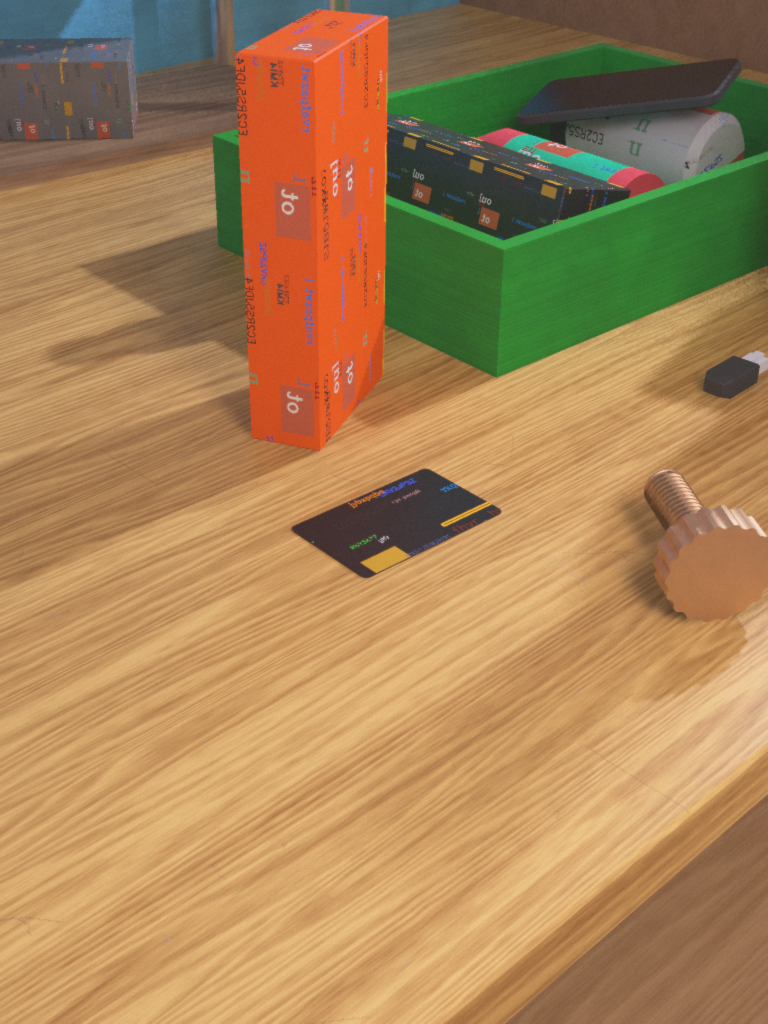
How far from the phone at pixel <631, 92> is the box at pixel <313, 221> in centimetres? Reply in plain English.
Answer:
They're about 42.1 cm apart.
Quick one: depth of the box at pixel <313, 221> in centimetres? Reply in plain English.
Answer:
Its depth is about 65.4 cm.
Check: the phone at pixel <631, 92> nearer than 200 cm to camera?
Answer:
yes
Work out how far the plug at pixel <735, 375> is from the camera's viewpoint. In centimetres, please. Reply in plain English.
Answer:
Approximately 76.9 cm.
